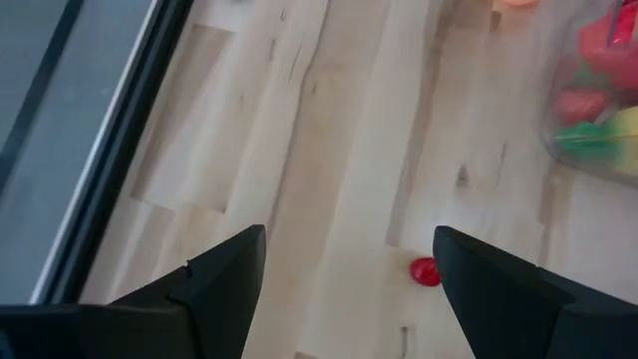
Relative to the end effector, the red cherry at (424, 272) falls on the right.
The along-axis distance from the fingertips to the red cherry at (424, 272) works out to 10 cm.
